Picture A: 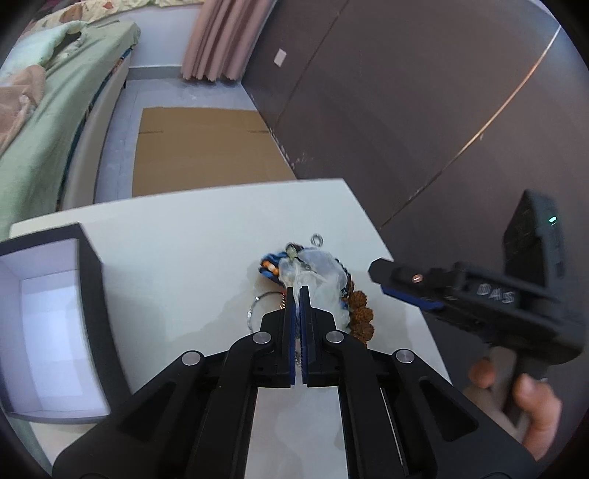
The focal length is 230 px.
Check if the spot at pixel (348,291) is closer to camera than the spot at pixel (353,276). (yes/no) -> Yes.
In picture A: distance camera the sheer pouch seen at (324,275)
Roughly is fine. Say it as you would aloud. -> Eighteen centimetres.
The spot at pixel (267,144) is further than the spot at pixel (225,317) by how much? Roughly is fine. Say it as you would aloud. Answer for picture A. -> Ninety centimetres.
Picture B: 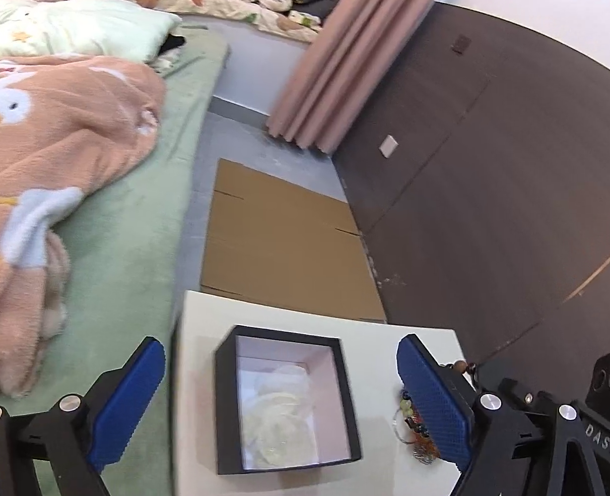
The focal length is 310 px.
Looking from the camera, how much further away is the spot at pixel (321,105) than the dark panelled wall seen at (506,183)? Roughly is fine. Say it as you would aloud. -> Sixty-nine centimetres.
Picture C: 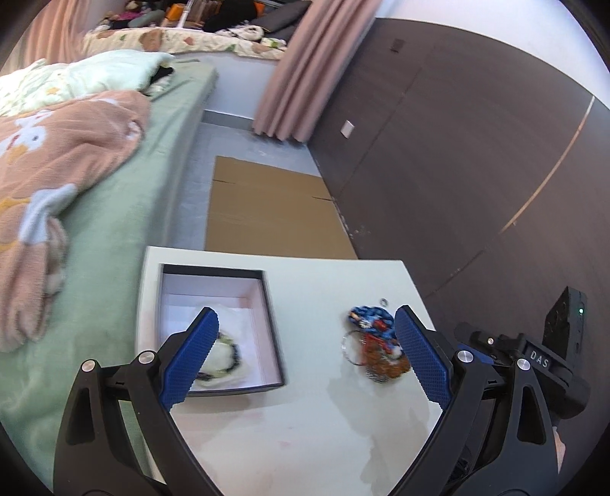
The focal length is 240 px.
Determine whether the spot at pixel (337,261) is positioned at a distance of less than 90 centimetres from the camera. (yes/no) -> Yes.
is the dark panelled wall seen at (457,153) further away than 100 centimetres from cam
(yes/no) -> No.
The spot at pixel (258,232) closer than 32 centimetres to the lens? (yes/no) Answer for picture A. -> Yes.
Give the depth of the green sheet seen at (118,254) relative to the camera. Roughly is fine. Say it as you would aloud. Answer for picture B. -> Twenty-eight centimetres.
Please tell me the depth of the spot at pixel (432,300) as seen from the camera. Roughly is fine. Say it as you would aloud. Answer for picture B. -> Ninety-eight centimetres.
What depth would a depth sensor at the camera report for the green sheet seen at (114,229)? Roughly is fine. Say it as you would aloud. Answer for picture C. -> Twenty-four centimetres.
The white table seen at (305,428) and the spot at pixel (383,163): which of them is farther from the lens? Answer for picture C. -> The spot at pixel (383,163).
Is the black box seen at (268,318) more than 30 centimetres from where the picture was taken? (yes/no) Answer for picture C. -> No.
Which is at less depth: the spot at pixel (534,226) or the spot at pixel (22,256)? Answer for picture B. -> The spot at pixel (22,256).
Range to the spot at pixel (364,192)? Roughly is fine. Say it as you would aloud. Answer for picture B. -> One hundred forty-nine centimetres.
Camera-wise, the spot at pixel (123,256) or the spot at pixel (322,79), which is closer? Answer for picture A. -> The spot at pixel (123,256).
